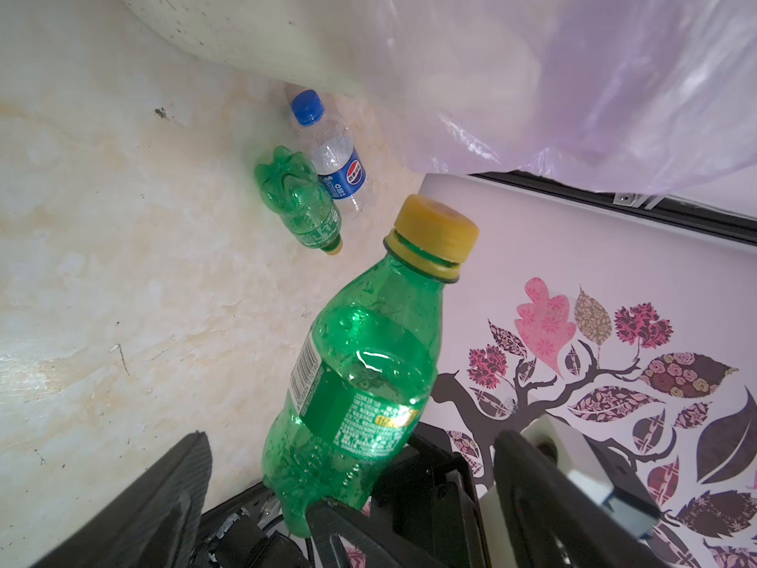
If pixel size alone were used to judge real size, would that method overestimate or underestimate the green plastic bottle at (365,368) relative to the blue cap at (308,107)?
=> overestimate
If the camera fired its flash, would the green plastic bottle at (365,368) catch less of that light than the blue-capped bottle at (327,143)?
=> no
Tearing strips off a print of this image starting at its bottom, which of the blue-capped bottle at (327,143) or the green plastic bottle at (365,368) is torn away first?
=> the green plastic bottle
